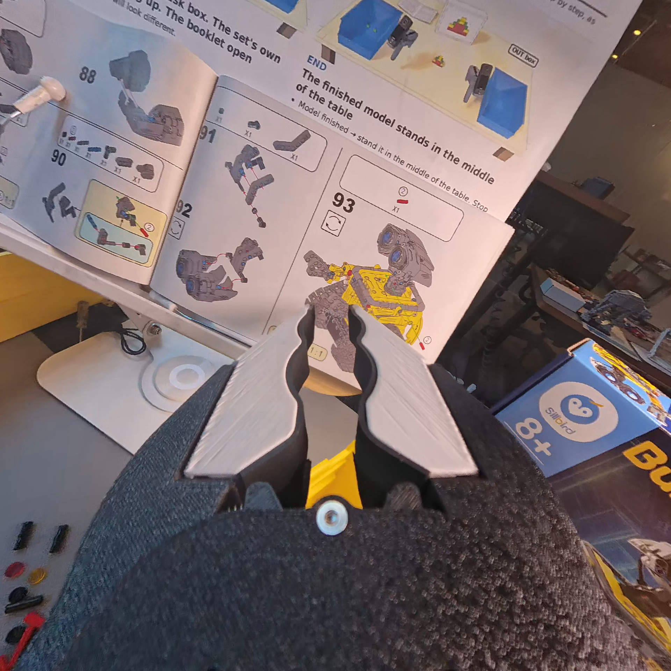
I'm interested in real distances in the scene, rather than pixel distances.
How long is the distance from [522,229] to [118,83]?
1.412 m

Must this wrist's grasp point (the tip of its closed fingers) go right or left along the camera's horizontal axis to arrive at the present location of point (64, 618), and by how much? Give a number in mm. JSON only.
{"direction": "left", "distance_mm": 41}

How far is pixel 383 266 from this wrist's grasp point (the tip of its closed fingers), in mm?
41

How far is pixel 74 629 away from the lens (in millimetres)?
42

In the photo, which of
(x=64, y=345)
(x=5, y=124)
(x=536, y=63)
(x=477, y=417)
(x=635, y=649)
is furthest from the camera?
(x=64, y=345)

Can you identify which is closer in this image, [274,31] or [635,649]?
[274,31]

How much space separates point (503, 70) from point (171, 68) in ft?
0.562

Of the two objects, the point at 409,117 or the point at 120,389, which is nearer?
the point at 409,117

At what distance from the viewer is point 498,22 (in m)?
0.140

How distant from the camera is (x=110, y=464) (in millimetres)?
245

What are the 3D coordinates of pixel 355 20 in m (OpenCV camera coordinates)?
(0.010, -0.161, 0.144)

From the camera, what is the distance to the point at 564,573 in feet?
0.157

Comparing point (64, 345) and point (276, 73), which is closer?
point (276, 73)

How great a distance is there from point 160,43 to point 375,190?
0.132 m

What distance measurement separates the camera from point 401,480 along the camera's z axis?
67mm

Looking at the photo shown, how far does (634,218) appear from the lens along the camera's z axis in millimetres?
1751

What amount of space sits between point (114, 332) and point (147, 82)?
27.3cm

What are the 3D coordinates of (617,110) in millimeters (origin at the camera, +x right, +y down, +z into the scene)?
(2616, -2082, 2610)

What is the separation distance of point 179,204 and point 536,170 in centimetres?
20.2

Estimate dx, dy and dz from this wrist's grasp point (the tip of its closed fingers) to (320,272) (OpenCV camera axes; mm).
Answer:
(-9, -23, 15)

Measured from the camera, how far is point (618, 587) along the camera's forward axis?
0.207m

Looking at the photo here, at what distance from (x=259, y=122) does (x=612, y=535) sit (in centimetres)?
36.1

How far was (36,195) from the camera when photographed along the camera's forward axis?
17.0 centimetres

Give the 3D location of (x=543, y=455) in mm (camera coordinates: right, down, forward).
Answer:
(173, 100, 234)

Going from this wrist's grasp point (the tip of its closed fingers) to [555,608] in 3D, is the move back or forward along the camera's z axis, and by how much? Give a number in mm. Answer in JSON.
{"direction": "back", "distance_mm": 111}

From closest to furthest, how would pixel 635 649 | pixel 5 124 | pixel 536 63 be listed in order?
1. pixel 536 63
2. pixel 5 124
3. pixel 635 649

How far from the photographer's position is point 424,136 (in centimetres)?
15.2
